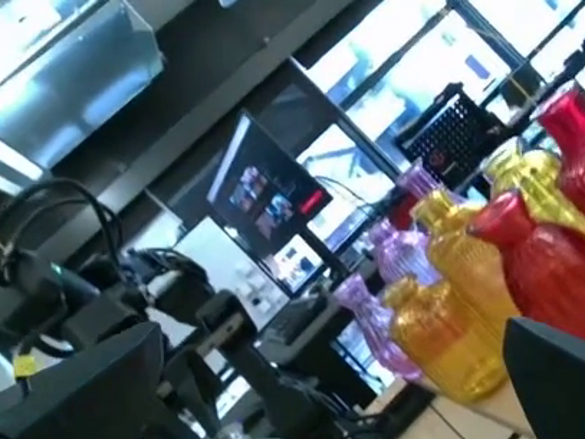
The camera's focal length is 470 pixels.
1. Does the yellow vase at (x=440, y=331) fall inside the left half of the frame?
no
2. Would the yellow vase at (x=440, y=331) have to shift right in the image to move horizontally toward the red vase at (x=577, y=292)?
yes
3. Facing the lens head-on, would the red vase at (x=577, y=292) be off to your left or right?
left
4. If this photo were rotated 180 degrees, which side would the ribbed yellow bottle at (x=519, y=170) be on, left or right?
left
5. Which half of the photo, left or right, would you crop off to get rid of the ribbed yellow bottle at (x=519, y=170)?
right
